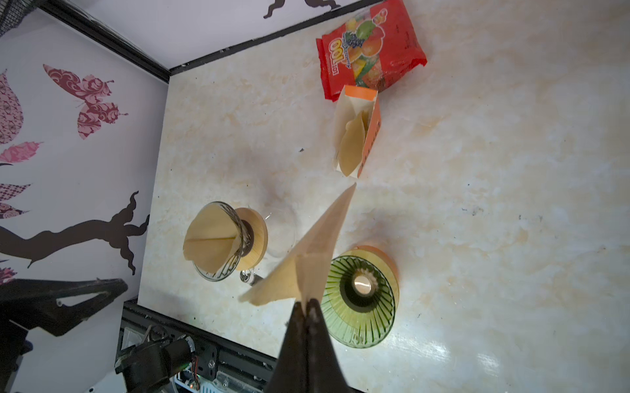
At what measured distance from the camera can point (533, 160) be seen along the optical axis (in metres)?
0.323

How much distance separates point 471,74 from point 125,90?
3.035 ft

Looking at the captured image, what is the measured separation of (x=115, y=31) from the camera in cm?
65.1

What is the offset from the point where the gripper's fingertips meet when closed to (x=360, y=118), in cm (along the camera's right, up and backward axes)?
(8.4, 15.0, -24.9)

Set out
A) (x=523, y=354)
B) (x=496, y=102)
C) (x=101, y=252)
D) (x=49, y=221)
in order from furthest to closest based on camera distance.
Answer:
1. (x=101, y=252)
2. (x=49, y=221)
3. (x=496, y=102)
4. (x=523, y=354)

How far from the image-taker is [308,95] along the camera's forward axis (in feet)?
1.670

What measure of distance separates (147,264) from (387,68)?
80.5 centimetres

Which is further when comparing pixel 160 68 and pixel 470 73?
pixel 160 68

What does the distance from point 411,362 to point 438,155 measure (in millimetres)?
319

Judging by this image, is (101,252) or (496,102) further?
(101,252)

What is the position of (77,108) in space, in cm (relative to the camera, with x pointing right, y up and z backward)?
(-62.8, 20.0, -60.4)

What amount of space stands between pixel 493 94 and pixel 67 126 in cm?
96.7

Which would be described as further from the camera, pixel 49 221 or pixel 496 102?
pixel 49 221

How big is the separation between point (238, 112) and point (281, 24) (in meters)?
0.249

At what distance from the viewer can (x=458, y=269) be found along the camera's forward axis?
0.343 meters

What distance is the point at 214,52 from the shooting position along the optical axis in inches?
27.55

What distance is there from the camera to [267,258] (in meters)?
0.495

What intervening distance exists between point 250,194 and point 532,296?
522 mm

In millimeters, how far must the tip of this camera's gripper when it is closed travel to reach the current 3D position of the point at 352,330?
226

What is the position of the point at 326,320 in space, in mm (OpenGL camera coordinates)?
(28, -170, -298)

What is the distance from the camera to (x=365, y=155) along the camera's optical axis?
0.391 metres

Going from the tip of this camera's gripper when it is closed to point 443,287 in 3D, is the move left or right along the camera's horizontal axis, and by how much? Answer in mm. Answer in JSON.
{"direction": "right", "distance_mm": 218}

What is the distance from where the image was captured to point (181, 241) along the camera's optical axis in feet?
2.049

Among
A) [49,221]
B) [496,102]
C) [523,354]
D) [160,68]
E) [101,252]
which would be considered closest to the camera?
[523,354]

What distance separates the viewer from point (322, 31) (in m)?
0.519

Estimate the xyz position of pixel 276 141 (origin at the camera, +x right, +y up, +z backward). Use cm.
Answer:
(-7.1, 10.0, -53.0)

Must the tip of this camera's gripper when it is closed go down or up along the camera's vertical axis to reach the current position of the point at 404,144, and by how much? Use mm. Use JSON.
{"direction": "up", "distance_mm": 122}
